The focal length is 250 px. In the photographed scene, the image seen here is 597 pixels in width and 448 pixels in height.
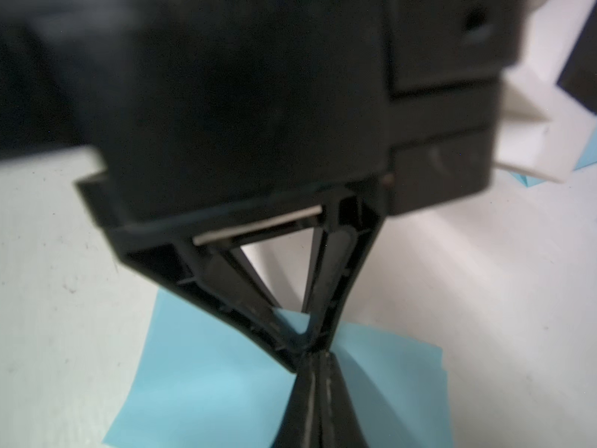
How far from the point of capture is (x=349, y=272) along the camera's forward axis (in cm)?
7.9

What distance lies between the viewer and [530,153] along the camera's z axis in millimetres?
70

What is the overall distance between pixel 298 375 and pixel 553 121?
104 mm

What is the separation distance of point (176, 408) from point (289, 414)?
2.10 inches

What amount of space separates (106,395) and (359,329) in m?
0.10

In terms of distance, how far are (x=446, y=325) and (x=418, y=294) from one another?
1.8 centimetres

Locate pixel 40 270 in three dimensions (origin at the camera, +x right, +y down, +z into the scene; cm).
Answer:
(-11.8, 2.0, 12.4)

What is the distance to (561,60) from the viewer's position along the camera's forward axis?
0.06 m

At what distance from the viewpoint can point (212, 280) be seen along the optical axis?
0.205ft

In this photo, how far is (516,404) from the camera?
0.10 metres

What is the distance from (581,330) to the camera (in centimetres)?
12.1

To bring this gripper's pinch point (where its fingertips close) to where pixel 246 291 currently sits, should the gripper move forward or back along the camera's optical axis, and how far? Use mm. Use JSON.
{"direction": "back", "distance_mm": 20}

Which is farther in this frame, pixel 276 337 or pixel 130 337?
pixel 130 337

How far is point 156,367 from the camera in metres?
0.10

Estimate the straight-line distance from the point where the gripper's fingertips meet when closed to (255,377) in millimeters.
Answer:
26

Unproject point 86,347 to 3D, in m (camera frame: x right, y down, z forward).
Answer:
(-0.085, 0.046, 0.107)

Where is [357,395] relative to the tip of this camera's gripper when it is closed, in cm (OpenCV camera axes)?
(1.7, 1.4, 0.4)

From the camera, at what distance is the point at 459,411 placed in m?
0.10

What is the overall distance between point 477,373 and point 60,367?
0.17 meters

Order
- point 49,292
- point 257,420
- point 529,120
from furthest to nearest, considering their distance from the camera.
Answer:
point 49,292
point 257,420
point 529,120

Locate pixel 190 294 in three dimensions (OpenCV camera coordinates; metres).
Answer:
(-0.026, 0.016, 0.064)

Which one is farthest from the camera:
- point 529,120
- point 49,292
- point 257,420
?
point 49,292

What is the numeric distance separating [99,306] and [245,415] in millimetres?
78

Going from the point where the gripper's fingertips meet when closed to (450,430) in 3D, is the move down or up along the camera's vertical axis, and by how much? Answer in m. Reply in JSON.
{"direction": "down", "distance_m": 0.026}

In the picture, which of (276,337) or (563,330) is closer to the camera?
(276,337)

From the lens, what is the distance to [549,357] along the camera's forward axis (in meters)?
0.11

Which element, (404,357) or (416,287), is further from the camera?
(416,287)
